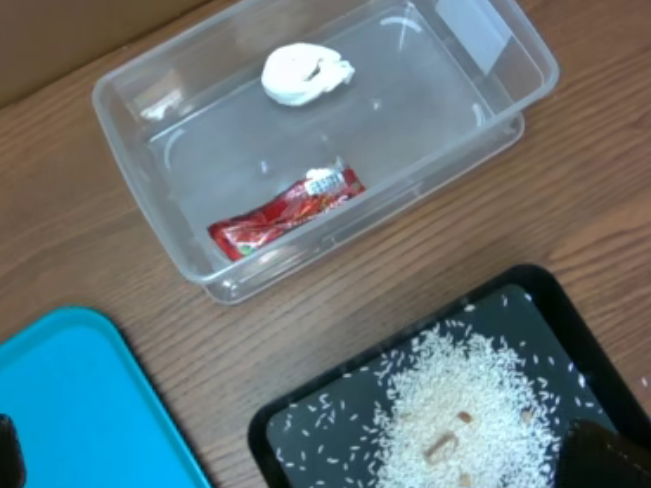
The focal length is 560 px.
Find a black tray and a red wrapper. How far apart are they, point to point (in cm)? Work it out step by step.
Black tray: pixel (523, 310), depth ~ 47.1 cm
Red wrapper: pixel (331, 184), depth ~ 49.1 cm
Offset in the image plane ~ 19.3 cm
Depth offset = 49.1 - 47.1 = 2.0 cm
Total distance = sqrt(offset in the image plane**2 + depth offset**2) = sqrt(19.3**2 + 2.0**2) = 19.4 cm
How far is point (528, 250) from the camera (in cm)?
48.6
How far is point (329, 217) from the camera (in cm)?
41.5
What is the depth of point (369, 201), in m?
0.458
